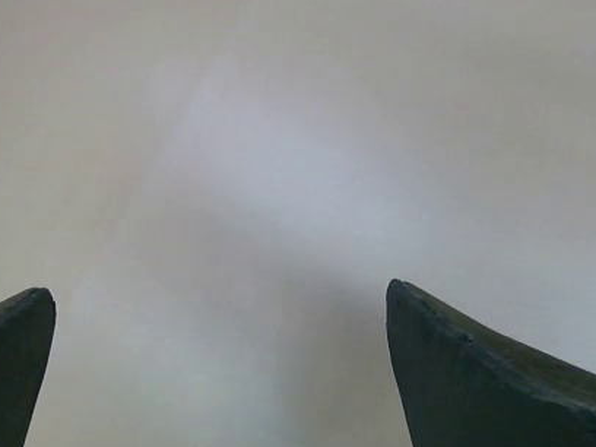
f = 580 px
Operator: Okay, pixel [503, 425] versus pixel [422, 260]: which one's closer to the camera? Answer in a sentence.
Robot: Between pixel [422, 260] and pixel [503, 425], the nearer to the camera turns out to be pixel [503, 425].
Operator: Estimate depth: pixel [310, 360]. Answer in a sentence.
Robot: Seen from the camera, pixel [310, 360] lies at a depth of 225mm.
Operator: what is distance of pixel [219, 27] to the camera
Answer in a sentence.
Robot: Measured from the camera, pixel [219, 27] is 267mm away.
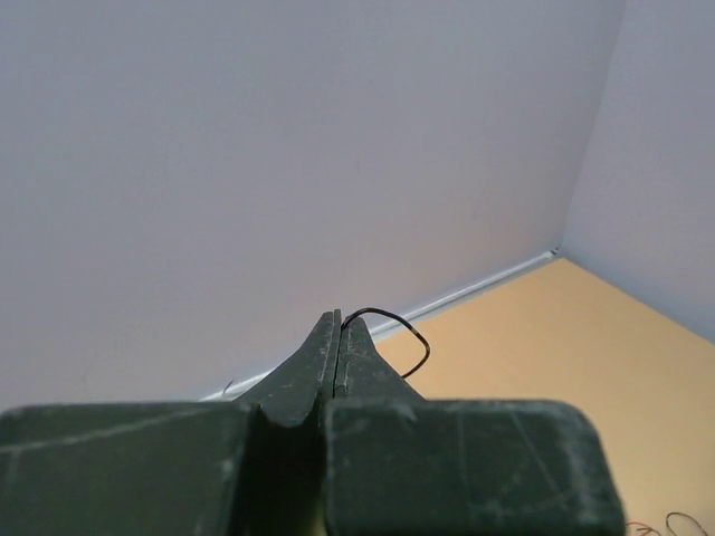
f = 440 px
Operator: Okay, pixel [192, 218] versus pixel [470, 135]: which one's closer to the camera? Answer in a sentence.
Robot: Between pixel [470, 135] and pixel [192, 218], the nearer to the camera turns out to be pixel [192, 218].
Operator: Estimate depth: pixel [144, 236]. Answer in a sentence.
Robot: Seen from the camera, pixel [144, 236] lies at a depth of 535mm.
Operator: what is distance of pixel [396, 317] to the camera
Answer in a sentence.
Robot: Measured from the camera, pixel [396, 317] is 844mm away.
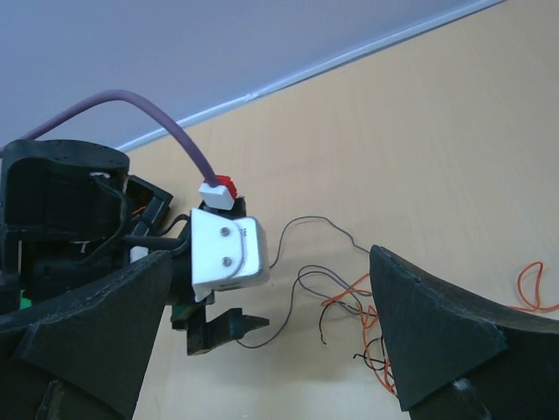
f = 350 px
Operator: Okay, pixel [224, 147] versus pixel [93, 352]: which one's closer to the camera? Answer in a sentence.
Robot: Between pixel [93, 352] and pixel [224, 147], the nearer to the camera turns out to be pixel [93, 352].
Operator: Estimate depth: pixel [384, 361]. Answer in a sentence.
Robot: Seen from the camera, pixel [384, 361] lies at a depth of 315mm.
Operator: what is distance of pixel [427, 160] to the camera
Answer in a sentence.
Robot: Measured from the camera, pixel [427, 160] is 409mm away.
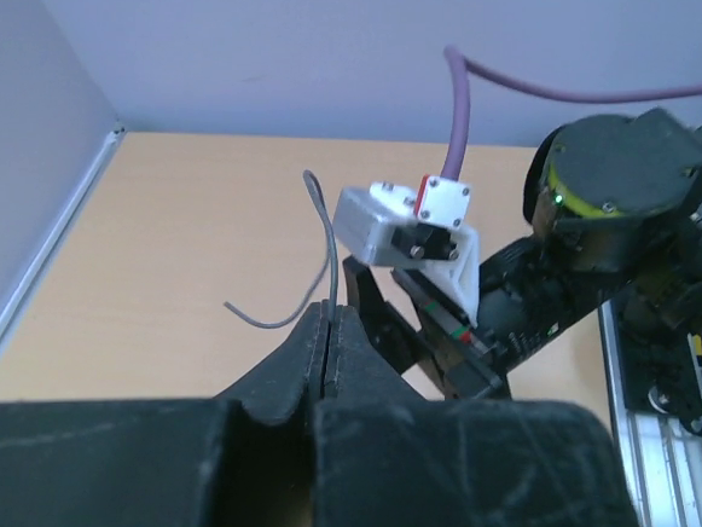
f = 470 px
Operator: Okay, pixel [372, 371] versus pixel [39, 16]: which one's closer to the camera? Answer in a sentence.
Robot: Between pixel [39, 16] and pixel [372, 371], the nearer to the camera turns out to be pixel [372, 371].
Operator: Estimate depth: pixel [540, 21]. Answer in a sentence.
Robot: Seen from the camera, pixel [540, 21] lies at a depth of 554mm.
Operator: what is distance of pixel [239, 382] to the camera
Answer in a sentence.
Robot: Measured from the camera, pixel [239, 382] is 88mm away.
